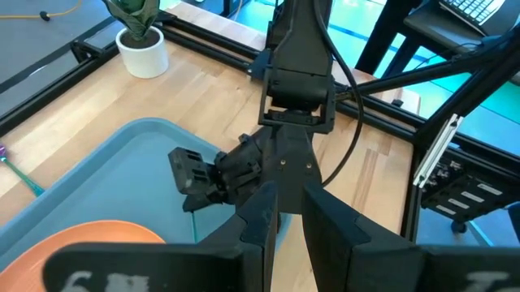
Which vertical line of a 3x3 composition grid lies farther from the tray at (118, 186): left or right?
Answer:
Right
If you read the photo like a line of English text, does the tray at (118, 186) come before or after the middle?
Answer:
Before
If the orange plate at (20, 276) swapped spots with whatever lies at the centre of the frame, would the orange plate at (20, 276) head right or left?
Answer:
Right
